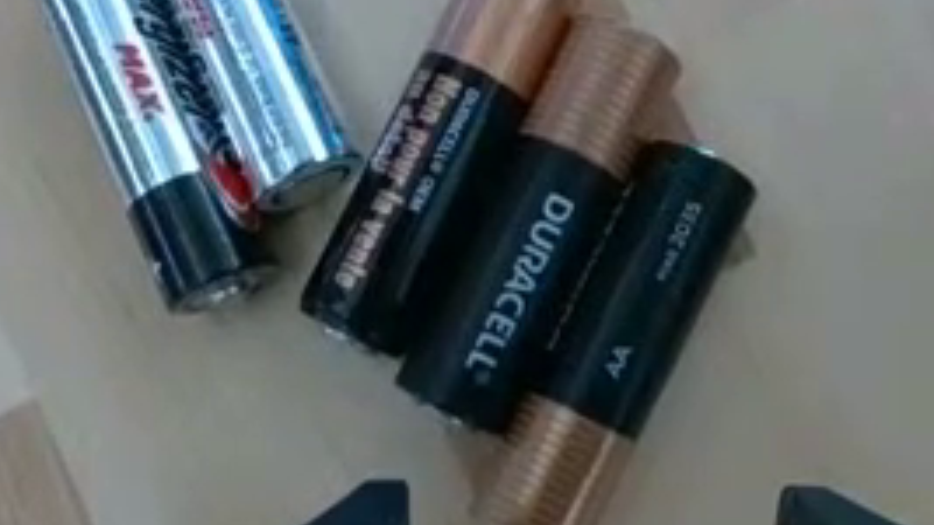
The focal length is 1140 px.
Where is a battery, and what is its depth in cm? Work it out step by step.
Location: (134, 78)
Endpoints: (93, 124), (196, 80)
Size in pixels = sqrt((196 - 93)^2 + (124 - 80)^2) = 112 px
Actual size ≈ 1.3 cm
Distance from the camera = focal length * actual size / size in pixels = 1140 * 1.3 / 112 = 13.2 cm
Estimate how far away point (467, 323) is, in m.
0.125
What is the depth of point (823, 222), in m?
0.136
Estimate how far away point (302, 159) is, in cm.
12.7
